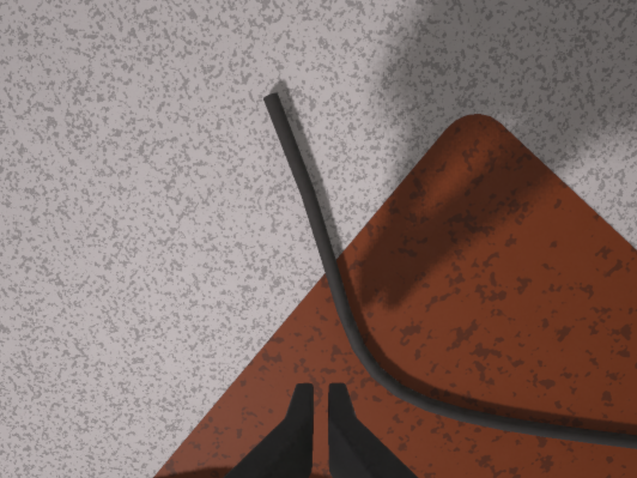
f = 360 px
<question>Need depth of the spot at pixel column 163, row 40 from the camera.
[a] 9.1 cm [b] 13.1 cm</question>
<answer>b</answer>
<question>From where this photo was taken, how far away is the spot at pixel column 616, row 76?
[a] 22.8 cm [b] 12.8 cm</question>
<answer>b</answer>
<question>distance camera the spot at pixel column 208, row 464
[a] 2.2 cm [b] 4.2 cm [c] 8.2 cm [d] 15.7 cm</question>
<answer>d</answer>
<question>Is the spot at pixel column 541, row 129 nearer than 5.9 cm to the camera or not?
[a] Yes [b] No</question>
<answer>b</answer>
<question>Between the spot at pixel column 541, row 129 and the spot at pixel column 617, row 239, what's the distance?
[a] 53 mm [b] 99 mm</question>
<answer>a</answer>
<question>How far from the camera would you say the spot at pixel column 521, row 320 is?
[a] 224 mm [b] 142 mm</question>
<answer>b</answer>
